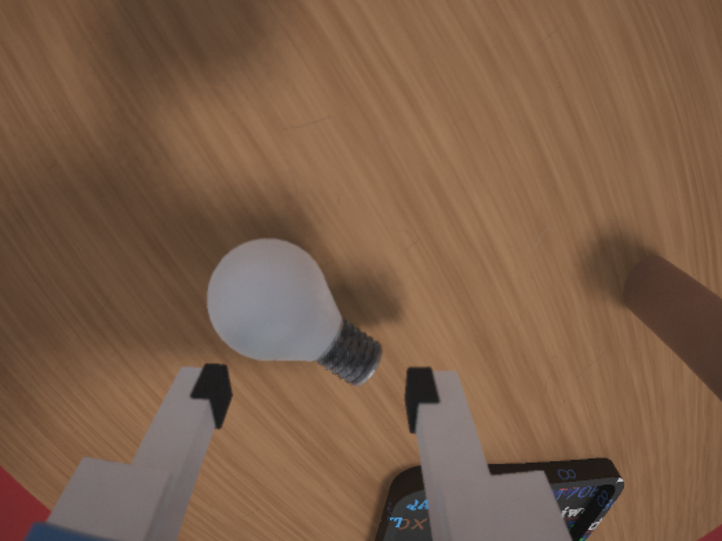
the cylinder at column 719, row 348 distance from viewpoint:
0.099 m
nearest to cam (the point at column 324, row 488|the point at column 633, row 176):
The point at column 633, row 176
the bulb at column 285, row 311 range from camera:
0.112 m
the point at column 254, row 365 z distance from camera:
0.159 m
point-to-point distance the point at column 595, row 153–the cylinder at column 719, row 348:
0.076 m
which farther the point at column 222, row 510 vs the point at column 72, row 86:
The point at column 222, row 510
